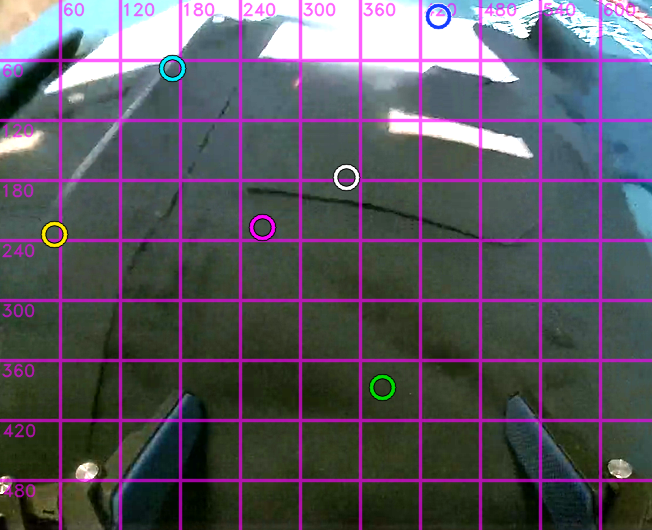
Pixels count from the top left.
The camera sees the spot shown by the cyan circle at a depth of 9 inches.
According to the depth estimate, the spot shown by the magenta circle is 6 inches from the camera.
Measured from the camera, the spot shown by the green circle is 4 inches away.
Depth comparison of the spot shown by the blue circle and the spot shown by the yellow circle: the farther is the spot shown by the blue circle.
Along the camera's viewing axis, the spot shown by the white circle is 6 inches out.
